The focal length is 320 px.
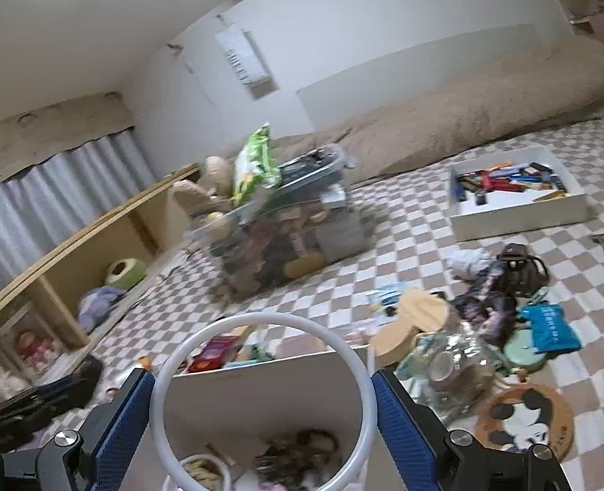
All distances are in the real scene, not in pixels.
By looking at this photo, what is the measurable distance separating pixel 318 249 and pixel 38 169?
119.3cm

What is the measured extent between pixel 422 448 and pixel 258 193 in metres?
0.561

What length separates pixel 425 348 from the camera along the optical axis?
30.1cm

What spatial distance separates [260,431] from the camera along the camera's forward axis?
0.957ft

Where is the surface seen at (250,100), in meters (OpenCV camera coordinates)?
(-0.213, -0.669, 1.339)

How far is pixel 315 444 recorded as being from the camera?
0.856ft

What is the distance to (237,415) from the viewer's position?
0.284 meters

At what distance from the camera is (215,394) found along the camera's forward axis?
10.70 inches

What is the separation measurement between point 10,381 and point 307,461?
852mm

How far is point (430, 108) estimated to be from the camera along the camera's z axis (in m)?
0.946

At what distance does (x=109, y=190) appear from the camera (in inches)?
50.57

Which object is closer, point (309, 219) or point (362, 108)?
point (309, 219)

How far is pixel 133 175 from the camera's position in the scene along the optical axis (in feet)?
4.768

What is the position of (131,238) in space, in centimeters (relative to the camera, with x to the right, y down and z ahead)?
(-75.5, -4.7, 127.5)

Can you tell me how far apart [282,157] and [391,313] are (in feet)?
3.190

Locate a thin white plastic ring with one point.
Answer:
[263, 415]

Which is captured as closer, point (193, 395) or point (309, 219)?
point (193, 395)

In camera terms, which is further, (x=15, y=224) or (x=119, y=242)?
(x=119, y=242)
